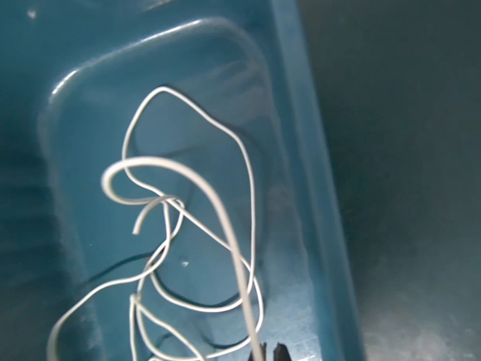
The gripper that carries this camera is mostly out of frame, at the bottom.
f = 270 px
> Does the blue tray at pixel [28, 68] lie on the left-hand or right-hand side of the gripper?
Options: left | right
left
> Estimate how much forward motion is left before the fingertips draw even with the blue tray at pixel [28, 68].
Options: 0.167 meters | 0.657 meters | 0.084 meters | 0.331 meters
0.084 meters
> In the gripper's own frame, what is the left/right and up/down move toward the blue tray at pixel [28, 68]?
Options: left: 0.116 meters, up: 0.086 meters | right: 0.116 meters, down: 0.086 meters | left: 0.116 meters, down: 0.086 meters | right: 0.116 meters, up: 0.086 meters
left: 0.116 meters, up: 0.086 meters
